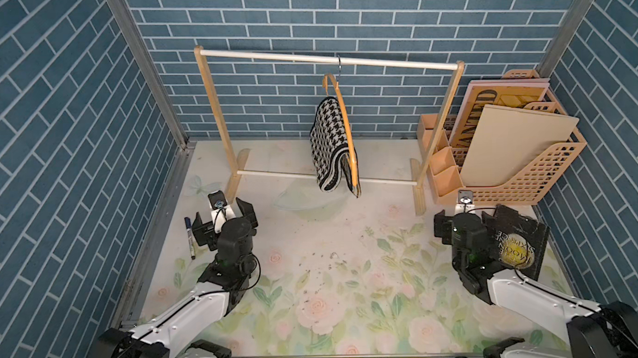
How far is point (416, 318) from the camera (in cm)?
84.5
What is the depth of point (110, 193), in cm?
87.2
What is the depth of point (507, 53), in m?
1.014
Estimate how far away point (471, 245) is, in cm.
67.6
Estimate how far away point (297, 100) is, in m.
1.146
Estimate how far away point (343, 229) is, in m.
0.998
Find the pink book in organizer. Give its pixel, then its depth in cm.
(479, 94), 97.3 cm
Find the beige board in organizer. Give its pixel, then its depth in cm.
(508, 136), 92.8 cm
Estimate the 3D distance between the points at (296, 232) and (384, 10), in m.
0.660
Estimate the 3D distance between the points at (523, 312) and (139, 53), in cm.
112.0
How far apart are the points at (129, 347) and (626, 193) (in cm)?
100.2
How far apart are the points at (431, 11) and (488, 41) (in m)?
0.204
